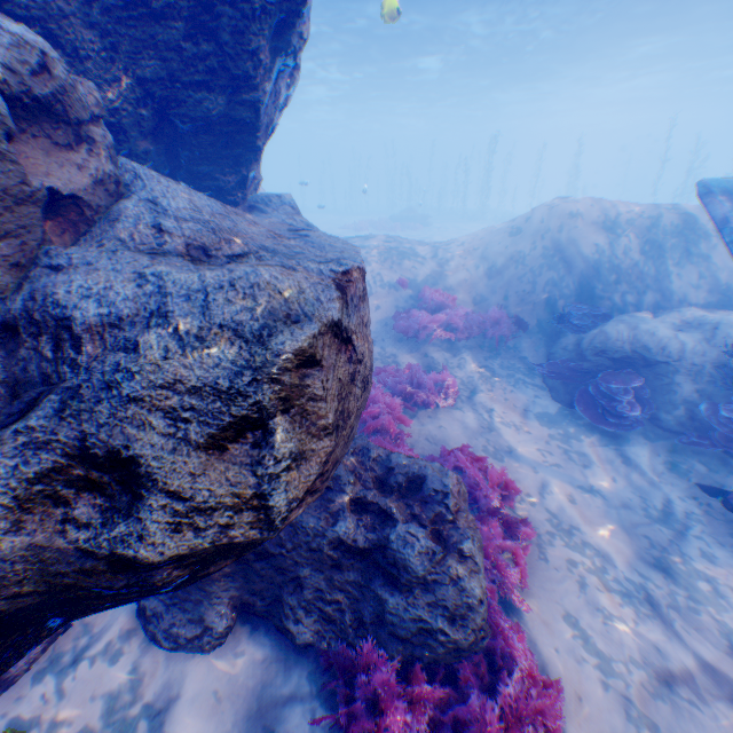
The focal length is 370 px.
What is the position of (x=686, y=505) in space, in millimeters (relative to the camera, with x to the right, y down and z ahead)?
(5094, 2214, 5832)

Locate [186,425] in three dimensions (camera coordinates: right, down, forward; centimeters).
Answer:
(-101, 33, 205)

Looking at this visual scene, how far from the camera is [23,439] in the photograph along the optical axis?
190 centimetres

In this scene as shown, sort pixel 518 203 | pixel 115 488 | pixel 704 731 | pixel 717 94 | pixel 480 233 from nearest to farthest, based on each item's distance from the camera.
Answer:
pixel 115 488 < pixel 704 731 < pixel 480 233 < pixel 717 94 < pixel 518 203

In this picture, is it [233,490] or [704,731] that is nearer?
[233,490]

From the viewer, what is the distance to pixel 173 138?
5391mm

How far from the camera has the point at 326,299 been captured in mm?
2848

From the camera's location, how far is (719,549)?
17.0 ft

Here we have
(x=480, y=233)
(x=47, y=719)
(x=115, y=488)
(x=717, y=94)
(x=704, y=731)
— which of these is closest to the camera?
(x=115, y=488)

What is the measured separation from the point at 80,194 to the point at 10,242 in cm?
115

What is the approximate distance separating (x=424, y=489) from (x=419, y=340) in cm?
596

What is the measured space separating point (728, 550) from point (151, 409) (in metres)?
7.41

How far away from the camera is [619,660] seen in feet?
12.5

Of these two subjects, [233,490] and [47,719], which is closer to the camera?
[233,490]

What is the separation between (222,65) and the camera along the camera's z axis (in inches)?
183

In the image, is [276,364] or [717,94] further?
[717,94]

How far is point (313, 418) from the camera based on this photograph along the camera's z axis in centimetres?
253

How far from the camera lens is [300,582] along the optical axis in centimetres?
346

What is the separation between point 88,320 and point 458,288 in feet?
33.6

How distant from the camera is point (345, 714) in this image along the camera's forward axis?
291cm

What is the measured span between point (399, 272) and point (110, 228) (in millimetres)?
8938

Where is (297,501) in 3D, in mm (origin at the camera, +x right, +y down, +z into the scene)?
(-439, 852, 2320)

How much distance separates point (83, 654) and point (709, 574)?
23.7ft
